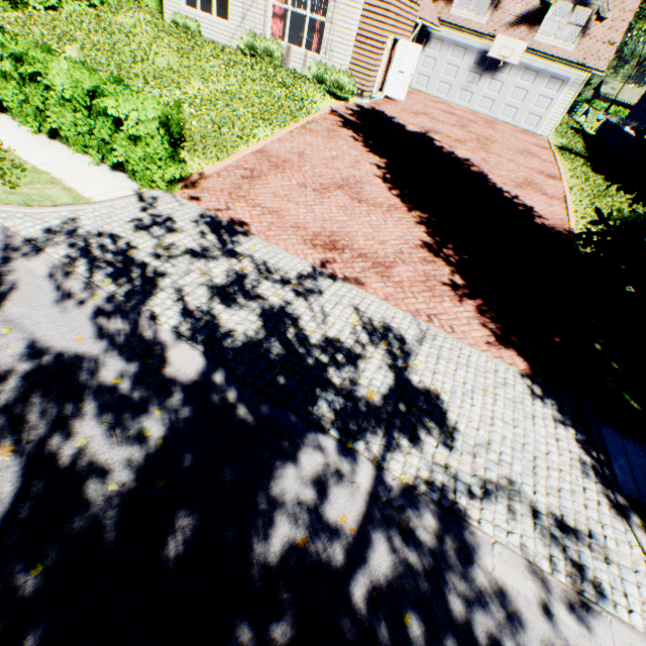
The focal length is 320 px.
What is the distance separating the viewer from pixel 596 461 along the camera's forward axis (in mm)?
5035

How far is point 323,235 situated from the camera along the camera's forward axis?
786cm

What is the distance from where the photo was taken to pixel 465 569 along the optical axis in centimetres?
358

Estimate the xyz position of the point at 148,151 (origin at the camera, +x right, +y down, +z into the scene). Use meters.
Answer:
(-3.72, -3.65, 6.89)

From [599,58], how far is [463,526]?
994 inches

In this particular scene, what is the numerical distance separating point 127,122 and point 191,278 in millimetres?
3525

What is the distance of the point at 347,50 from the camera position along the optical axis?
1377 centimetres

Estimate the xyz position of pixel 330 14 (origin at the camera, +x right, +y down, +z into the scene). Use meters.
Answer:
(0.31, -12.72, 13.33)

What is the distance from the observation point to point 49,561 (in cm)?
287

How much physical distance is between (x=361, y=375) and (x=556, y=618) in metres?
3.41

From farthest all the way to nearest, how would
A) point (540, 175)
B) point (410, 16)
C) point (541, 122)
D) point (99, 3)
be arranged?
point (541, 122)
point (99, 3)
point (410, 16)
point (540, 175)

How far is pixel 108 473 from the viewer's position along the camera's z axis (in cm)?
344

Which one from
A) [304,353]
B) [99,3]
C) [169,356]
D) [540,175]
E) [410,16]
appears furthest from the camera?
[99,3]

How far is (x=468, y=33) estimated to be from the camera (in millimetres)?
18641

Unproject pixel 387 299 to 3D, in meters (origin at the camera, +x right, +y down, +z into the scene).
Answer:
(1.35, -0.50, 6.82)

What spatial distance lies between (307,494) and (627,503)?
15.1ft

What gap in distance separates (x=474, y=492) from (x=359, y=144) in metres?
11.5

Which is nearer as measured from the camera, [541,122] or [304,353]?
[304,353]

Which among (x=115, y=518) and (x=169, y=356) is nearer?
(x=115, y=518)

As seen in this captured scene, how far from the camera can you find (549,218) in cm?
1073

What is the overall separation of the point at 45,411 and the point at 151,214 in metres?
4.62

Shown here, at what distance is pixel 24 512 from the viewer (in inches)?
121

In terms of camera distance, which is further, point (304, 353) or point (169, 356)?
point (304, 353)
